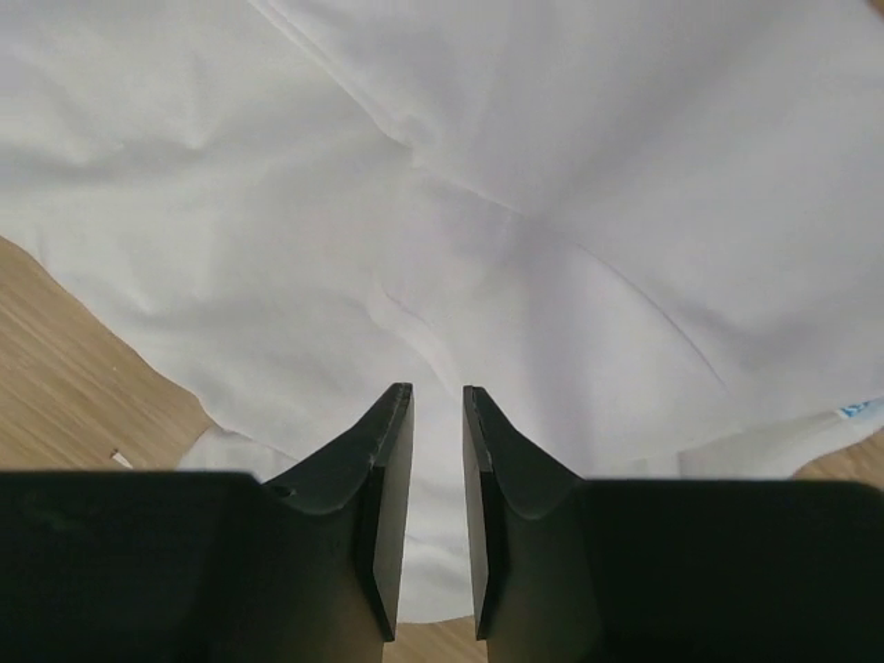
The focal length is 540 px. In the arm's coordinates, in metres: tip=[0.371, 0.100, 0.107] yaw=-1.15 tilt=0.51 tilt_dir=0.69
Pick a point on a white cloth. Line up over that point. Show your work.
White cloth: at (597, 210)
Going straight down, the gripper lands at: (470, 292)
Offset right in the image ~ 0.049 m
Offset up in the image ~ 0.037 m
Image right, in the arm's axes = (cos(yaw), sin(yaw)) = (cos(-1.15), sin(-1.15)) = (0.408, -0.913)
Image up, in the arm's axes = (-sin(yaw), cos(yaw)) = (0.913, 0.408)
Move = offset right * image right + offset up * image up = 0.049 * (0.408, -0.913) + 0.037 * (0.913, 0.408) = (0.054, -0.030) m
New position = tip + move = (0.371, 0.100) + (0.054, -0.030) = (0.425, 0.070) m
Distance to move = sqrt(0.054**2 + (-0.030)**2) = 0.062 m
Lined up already (within 0.02 m)? 0.062 >= 0.02, so no
